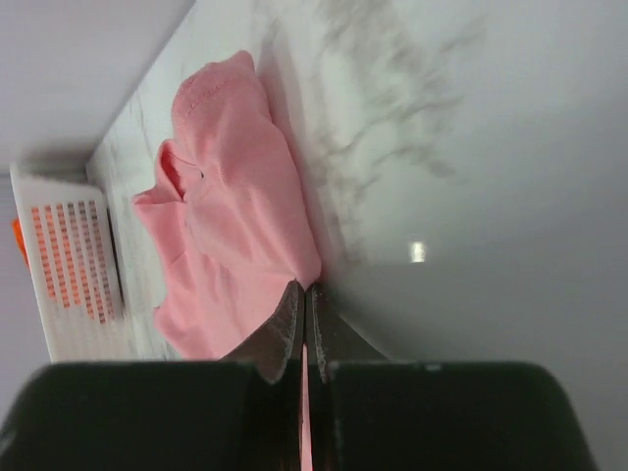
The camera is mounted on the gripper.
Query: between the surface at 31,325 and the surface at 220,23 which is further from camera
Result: The surface at 31,325.
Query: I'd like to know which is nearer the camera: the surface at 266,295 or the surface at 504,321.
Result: The surface at 504,321.
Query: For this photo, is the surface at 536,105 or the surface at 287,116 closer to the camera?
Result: The surface at 536,105.
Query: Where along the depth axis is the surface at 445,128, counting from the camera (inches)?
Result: 3.7 in.
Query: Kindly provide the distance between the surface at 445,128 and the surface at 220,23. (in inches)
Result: 5.3 in.
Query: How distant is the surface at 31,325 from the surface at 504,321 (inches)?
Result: 34.0 in.
